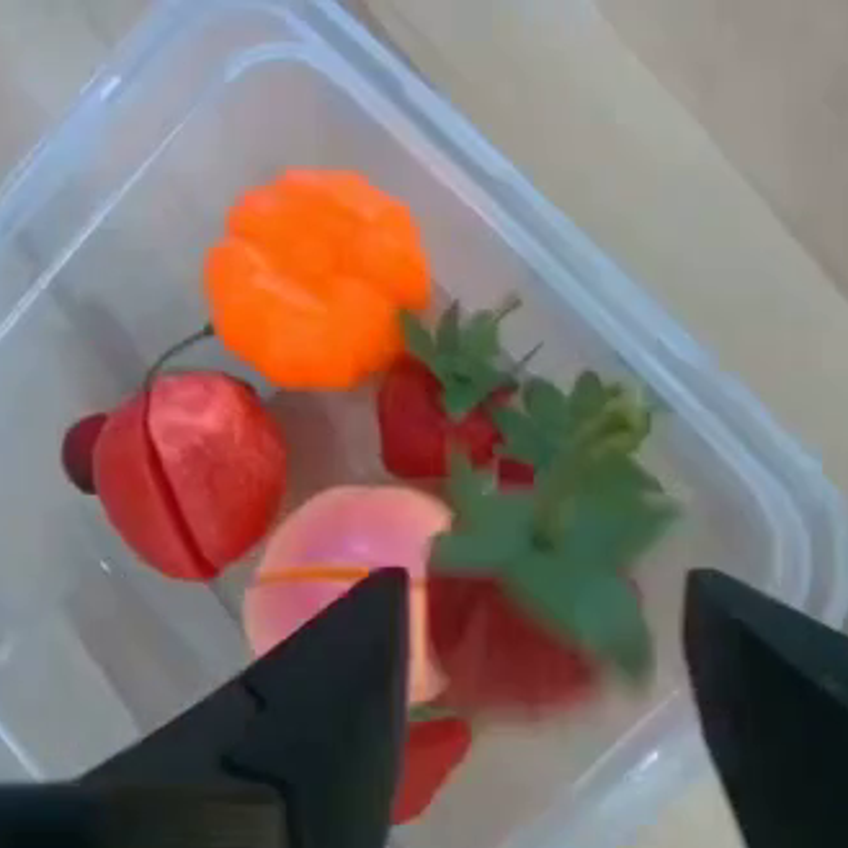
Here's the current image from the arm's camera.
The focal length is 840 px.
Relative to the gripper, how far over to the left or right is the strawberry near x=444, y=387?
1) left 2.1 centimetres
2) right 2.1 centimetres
1

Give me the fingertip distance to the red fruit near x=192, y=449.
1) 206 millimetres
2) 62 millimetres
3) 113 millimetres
3

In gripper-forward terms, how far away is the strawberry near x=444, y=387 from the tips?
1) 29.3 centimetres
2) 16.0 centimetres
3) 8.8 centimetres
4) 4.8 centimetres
3

